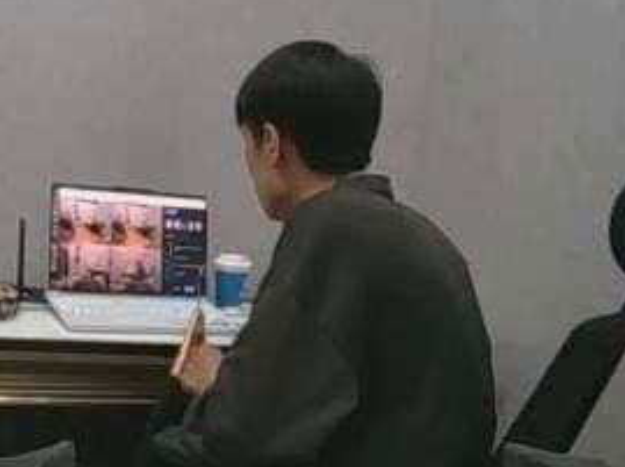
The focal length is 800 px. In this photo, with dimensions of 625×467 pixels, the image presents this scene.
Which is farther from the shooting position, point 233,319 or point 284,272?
point 233,319

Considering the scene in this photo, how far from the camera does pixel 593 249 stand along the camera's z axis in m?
1.46

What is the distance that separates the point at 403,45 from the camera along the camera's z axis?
6.375 ft

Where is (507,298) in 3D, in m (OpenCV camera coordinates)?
(0.392, 0.129, 1.660)

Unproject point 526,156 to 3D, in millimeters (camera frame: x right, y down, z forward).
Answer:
(424, -155, 1632)

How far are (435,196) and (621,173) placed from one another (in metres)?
0.55

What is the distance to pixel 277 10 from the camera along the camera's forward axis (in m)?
1.82

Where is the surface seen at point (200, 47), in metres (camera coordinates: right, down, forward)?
(-0.247, -0.415, 1.761)

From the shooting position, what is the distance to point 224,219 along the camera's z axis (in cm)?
182.7

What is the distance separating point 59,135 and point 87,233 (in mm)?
251

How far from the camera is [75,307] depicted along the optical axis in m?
1.46

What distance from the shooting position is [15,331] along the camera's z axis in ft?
4.39

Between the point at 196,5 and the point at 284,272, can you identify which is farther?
the point at 196,5

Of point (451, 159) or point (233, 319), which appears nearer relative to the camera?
point (233, 319)

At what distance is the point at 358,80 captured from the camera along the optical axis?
1.06 m

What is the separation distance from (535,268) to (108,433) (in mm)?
911

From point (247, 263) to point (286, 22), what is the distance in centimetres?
56.7

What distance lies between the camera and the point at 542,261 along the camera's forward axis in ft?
5.17

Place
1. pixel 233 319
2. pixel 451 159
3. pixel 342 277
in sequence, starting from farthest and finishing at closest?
pixel 451 159, pixel 233 319, pixel 342 277

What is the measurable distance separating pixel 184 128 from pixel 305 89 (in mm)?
777

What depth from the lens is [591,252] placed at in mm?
1466

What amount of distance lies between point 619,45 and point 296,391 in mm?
902

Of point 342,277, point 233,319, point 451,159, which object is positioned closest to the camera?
point 342,277
